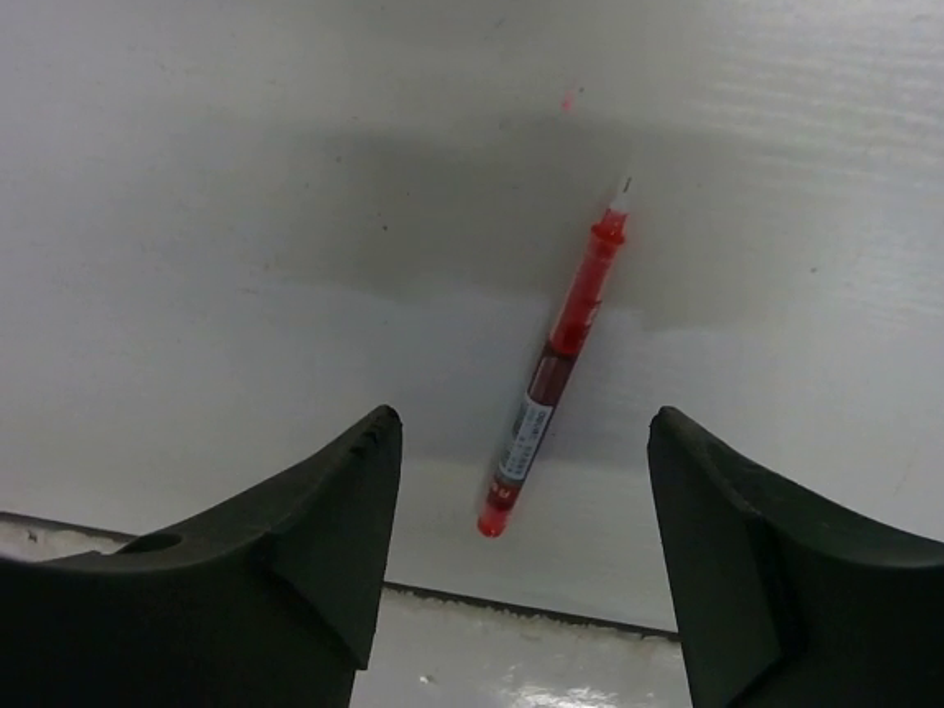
Say how far the tool tip is from the red pen located at (559,363).
1: 1.1 inches
2: 1.9 inches
Answer: 1
